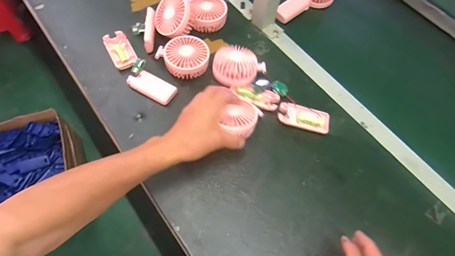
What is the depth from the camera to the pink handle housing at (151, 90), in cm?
54.4
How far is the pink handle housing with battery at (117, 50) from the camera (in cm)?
58.6
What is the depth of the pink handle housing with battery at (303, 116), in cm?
54.4
